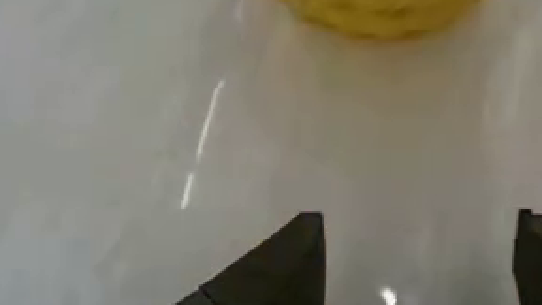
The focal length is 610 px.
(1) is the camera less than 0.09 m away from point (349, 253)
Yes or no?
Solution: No
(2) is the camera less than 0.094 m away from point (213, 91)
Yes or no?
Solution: No
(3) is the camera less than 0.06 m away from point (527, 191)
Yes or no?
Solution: No
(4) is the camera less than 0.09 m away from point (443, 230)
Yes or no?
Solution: No
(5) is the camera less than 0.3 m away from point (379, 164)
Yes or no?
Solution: Yes
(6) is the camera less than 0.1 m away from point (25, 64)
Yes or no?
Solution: No
